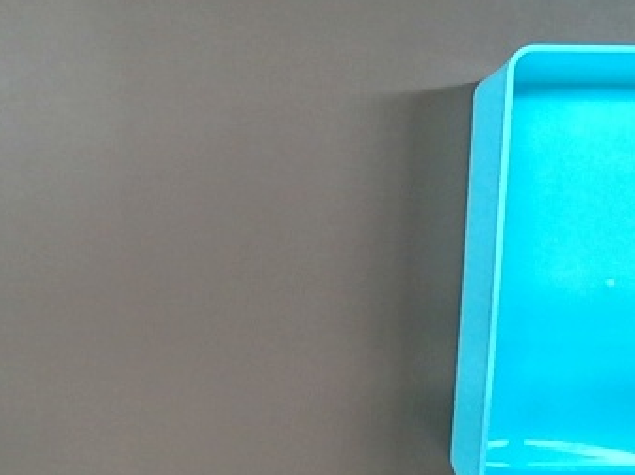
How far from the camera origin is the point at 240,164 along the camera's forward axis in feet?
1.80

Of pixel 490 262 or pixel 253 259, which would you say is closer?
pixel 490 262

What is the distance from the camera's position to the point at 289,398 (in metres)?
0.57

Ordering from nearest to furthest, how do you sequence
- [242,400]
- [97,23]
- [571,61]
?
[571,61]
[97,23]
[242,400]

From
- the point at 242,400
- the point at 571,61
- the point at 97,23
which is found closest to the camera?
the point at 571,61

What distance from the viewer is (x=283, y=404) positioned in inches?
22.38

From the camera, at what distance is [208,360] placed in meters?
0.56

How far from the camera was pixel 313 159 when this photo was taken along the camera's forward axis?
1.817 ft

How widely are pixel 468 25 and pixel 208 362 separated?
0.32m

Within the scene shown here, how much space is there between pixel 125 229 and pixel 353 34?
222 millimetres

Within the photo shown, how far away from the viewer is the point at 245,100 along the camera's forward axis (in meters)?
0.55

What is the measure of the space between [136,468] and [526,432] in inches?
12.24

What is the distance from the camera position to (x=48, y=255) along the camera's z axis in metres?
0.54

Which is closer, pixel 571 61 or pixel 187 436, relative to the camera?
pixel 571 61

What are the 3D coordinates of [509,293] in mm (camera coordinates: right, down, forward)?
(146, 44, 576)

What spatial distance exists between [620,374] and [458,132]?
228 millimetres

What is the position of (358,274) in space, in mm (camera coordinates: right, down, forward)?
(30, 29, 565)

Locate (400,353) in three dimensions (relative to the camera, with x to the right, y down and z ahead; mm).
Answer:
(63, 91, 573)

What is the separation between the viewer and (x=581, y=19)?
56.2 centimetres

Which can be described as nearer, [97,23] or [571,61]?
[571,61]

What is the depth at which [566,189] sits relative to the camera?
57.3 cm

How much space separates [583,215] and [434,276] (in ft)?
0.39

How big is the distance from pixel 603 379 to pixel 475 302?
14.3 centimetres
